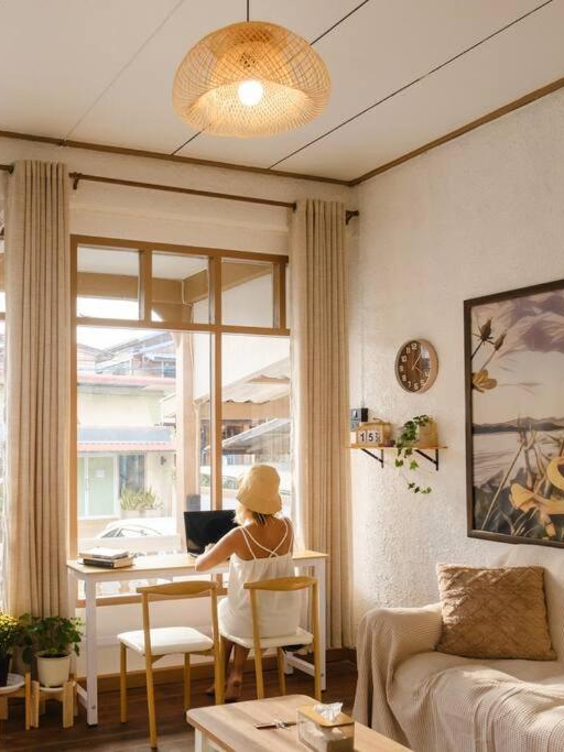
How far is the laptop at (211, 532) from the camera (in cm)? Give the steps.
Edge pixels: (184, 523), (238, 524)
Real size ≈ 30.2 cm
Size in the image = √((238 − 184)² + (524 − 523)²) = 54 px
Focal length ≈ 860 px
Depth = focal length × real size / size in the image = 860 × 30.2 / 54 = 481.0 cm
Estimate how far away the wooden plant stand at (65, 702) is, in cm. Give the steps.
Edge pixels: (69, 679), (69, 727)
Real size ≈ 23.9 cm
Size in the image = 727 − 679 = 48 px
Depth = focal length × real size / size in the image = 860 × 23.9 / 48 = 428.2 cm
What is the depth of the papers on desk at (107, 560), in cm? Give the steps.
Edge pixels: (80, 557), (133, 559)
Real size ≈ 27.6 cm
Size in the image = √((133 − 80)² + (559 − 557)²) = 53 px
Depth = focal length × real size / size in the image = 860 × 27.6 / 53 = 447.8 cm
